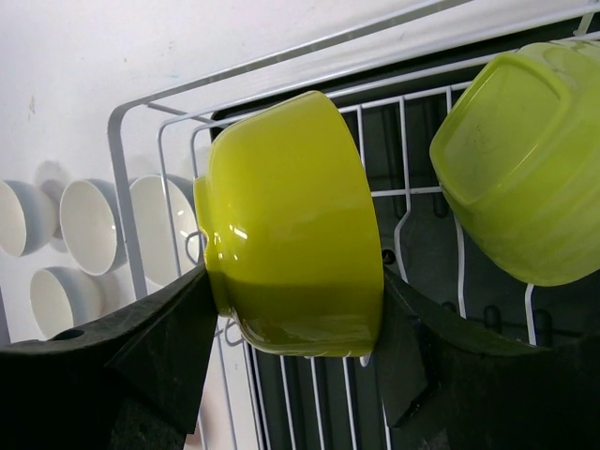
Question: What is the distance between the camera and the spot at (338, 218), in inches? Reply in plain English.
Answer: The range from the camera to the spot at (338, 218) is 4.3 inches.

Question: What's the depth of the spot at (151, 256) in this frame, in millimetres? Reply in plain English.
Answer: The depth of the spot at (151, 256) is 405 millimetres.

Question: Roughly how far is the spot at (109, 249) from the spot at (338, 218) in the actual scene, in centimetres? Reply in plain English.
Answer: The spot at (338, 218) lies at a distance from the spot at (109, 249) of about 45.6 centimetres.

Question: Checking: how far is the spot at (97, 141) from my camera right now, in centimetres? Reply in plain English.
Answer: From where the picture was taken, the spot at (97, 141) is about 50.5 centimetres away.

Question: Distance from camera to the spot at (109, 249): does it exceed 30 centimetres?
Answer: yes

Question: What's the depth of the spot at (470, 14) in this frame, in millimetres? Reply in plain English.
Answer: In camera coordinates, the spot at (470, 14) has a depth of 258 millimetres.

